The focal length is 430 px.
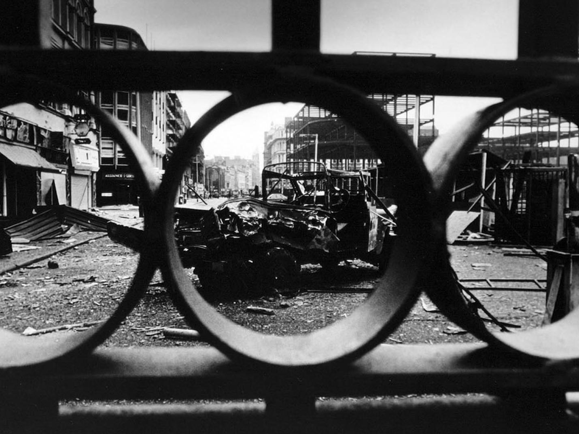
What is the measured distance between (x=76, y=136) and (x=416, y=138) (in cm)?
1748

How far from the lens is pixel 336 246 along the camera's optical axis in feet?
23.6

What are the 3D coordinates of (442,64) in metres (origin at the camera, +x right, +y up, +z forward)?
(0.38, 0.38, 1.09)

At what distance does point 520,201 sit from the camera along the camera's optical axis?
14569 millimetres

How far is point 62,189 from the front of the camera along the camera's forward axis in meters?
20.9

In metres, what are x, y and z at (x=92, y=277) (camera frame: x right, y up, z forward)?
(-3.49, -1.06, 7.41)

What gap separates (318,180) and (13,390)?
10042 mm

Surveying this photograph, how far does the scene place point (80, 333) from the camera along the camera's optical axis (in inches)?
42.9

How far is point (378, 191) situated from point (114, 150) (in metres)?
19.7

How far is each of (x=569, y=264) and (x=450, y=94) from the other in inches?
54.2

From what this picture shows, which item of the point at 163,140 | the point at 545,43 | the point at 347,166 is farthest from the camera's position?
the point at 163,140

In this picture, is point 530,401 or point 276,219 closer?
point 530,401

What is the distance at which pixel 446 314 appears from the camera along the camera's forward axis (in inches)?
44.1

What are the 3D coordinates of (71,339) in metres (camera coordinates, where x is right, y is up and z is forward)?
(-0.56, -0.32, 1.08)

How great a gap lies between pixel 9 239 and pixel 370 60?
10.5 m

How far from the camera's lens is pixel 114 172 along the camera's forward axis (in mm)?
31518

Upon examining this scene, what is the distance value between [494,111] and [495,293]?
652 centimetres

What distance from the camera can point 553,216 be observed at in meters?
13.1

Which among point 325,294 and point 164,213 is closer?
point 164,213

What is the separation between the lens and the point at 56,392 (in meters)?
1.06

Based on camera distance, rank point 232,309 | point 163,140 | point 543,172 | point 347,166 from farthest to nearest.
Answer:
point 163,140 > point 347,166 > point 543,172 > point 232,309

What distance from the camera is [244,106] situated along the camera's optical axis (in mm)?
999

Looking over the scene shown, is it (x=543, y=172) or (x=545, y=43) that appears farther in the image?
(x=543, y=172)
